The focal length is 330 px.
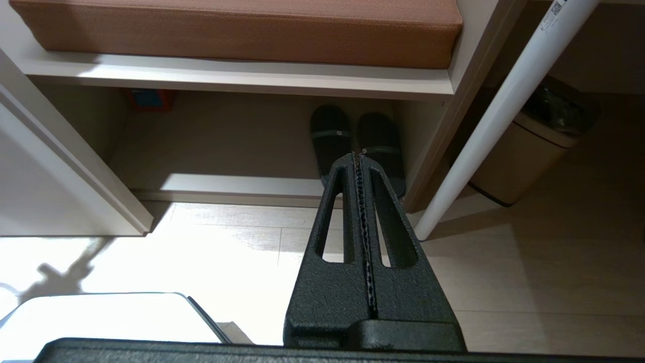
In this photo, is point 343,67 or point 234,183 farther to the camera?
point 234,183

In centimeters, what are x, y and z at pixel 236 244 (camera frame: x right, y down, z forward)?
(-21.8, 15.6, 82.7)

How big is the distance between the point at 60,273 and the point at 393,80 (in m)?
0.87

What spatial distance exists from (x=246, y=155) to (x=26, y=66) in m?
0.47

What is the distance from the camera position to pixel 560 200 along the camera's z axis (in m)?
0.92

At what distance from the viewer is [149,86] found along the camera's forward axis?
0.53 meters

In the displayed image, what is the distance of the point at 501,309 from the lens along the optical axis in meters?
0.77

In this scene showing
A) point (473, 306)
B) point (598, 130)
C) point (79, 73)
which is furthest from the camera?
point (598, 130)

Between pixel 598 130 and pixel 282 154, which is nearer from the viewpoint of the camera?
pixel 282 154

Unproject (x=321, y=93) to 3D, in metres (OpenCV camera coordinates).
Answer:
(-0.001, -0.149, 0.537)

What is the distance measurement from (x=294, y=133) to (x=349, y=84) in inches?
16.38

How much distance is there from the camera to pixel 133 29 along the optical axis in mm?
507

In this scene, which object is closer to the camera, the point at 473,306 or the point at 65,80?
the point at 65,80

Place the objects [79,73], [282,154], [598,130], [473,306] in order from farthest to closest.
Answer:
[598,130] → [282,154] → [473,306] → [79,73]

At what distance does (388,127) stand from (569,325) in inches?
25.67

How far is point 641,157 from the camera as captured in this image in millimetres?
1003

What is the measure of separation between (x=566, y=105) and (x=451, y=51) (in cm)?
32.9

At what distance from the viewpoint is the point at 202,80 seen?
52.9cm

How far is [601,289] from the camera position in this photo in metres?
0.80

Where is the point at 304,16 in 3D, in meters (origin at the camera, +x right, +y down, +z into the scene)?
(-0.027, -0.250, 0.484)

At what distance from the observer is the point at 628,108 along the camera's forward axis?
3.603ft

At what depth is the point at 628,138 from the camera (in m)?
1.04

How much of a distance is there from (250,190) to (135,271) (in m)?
0.33
